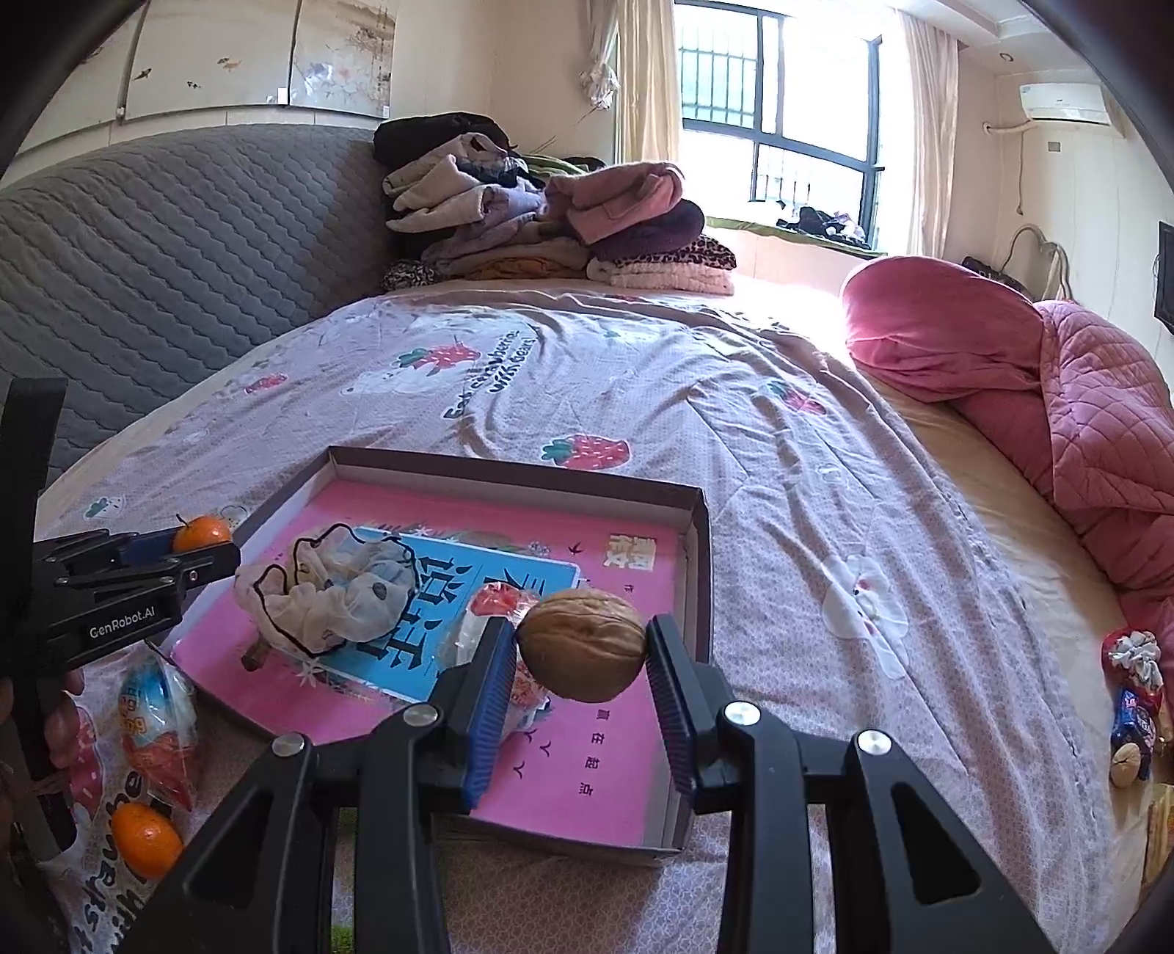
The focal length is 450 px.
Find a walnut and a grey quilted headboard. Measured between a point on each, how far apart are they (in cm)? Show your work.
Walnut: pixel (580, 641), depth ≈ 10.9 cm
Grey quilted headboard: pixel (291, 220), depth ≈ 73.9 cm
Offset in the image plane ≈ 101.2 cm
Depth offset = 73.9 - 10.9 = 63.0 cm
Straight-line distance = √(offset in the image plane² + depth offset²) = √(101.2² + 63.0²) = 119.2 cm
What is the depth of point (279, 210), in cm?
69.2
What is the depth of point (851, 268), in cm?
209.0
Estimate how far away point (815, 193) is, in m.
2.321
